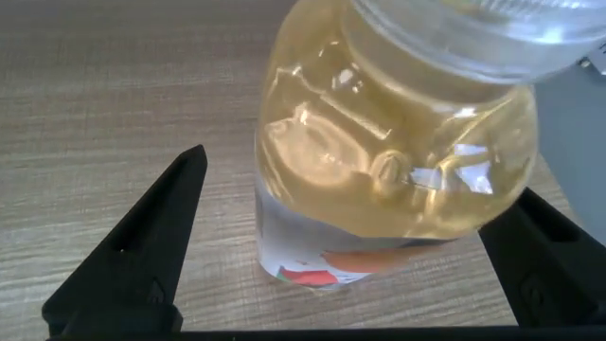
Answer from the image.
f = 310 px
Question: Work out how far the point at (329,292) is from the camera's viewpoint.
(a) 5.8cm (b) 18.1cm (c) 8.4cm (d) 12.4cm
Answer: b

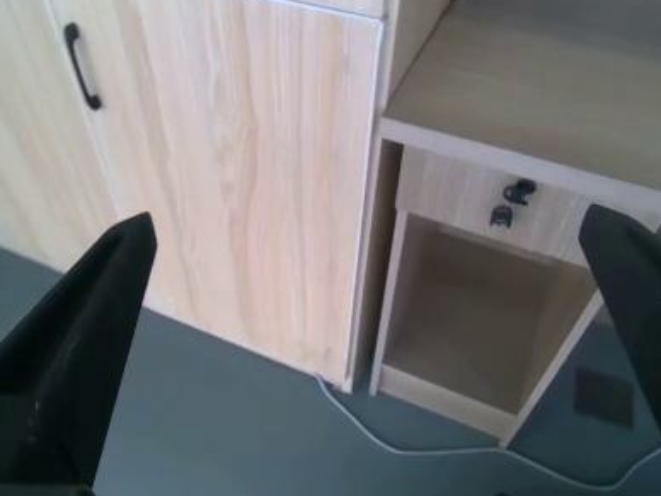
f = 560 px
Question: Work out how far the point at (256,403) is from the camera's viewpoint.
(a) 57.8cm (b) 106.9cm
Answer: b

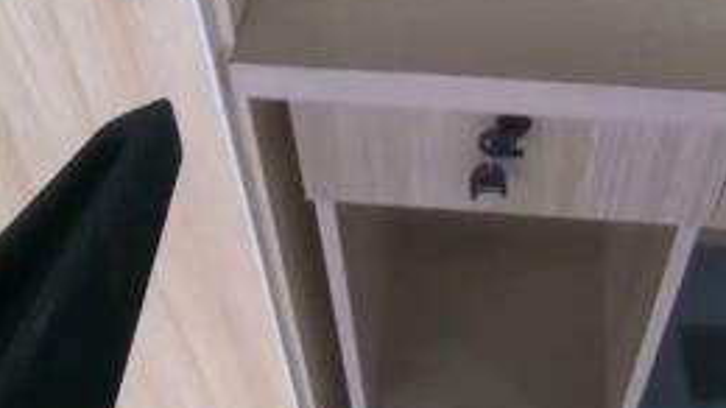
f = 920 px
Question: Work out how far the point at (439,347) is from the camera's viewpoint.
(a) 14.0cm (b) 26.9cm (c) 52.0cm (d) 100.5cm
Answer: d

